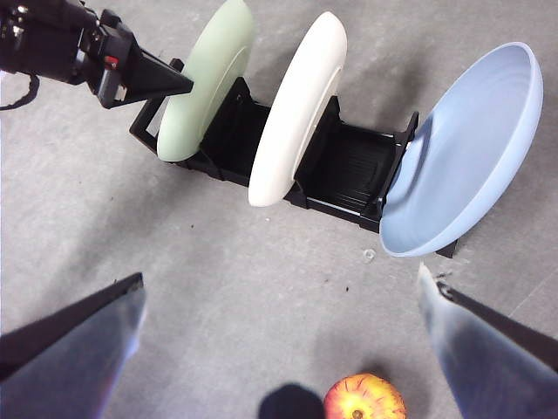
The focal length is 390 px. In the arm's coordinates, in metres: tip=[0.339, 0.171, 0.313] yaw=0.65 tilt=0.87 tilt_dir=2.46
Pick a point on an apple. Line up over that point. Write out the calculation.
Apple: at (365, 401)
Where the gripper would land: (362, 366)
Offset right in the image ≈ 0.029 m
Offset up in the image ≈ -0.037 m
Image right, in the arm's axes = (cos(yaw), sin(yaw)) = (cos(0.65), sin(0.65)) = (0.796, 0.605)
Image up, in the arm's axes = (-sin(yaw), cos(yaw)) = (-0.605, 0.796)
Move = offset right · image right + offset up · image up = 0.029 · (0.796, 0.605) + (-0.037) · (-0.605, 0.796) = (0.045, -0.012) m
New position = tip + move = (0.339, 0.171) + (0.045, -0.012) = (0.384, 0.159) m
Length of the move = √(0.045² + (-0.012)²) = 0.047 m
Lined up to begin with (within 0.02 m)? 0.047 ≥ 0.02, so no
